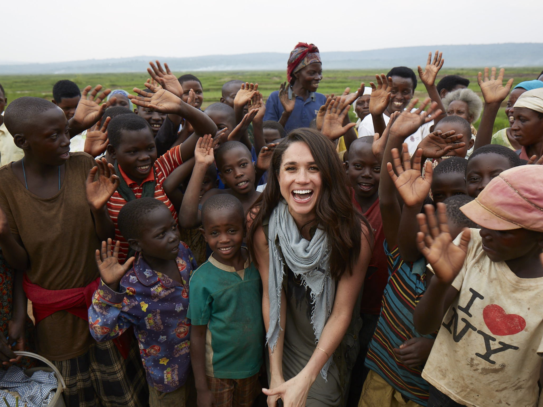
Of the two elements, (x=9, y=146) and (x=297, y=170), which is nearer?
(x=297, y=170)

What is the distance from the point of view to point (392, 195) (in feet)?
7.25

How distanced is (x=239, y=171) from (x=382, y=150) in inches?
51.2

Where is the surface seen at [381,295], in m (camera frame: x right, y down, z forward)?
(0.82, 0.68, 2.87)

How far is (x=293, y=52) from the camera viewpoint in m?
5.48

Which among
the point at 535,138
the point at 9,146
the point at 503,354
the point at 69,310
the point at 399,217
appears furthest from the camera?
the point at 9,146

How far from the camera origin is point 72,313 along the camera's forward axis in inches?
108

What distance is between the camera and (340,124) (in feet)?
11.3

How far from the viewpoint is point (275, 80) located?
66.9 metres

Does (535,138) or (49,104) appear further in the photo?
(535,138)

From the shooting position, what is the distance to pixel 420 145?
262 cm

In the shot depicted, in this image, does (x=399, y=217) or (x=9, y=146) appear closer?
(x=399, y=217)

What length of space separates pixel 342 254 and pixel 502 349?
933mm

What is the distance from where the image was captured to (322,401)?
2482mm

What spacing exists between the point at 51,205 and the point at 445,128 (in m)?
3.53

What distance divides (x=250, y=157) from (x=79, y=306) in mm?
1869

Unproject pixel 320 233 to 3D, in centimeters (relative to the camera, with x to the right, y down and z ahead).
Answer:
(30, 19, 239)

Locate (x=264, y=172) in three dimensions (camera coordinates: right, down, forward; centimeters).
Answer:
(-7, -34, 416)

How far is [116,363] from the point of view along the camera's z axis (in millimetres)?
2904

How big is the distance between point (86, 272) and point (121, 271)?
43cm

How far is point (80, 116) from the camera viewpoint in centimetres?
320

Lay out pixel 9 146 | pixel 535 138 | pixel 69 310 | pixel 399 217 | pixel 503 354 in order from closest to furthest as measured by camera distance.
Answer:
pixel 503 354
pixel 399 217
pixel 69 310
pixel 535 138
pixel 9 146

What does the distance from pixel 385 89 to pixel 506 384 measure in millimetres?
2328
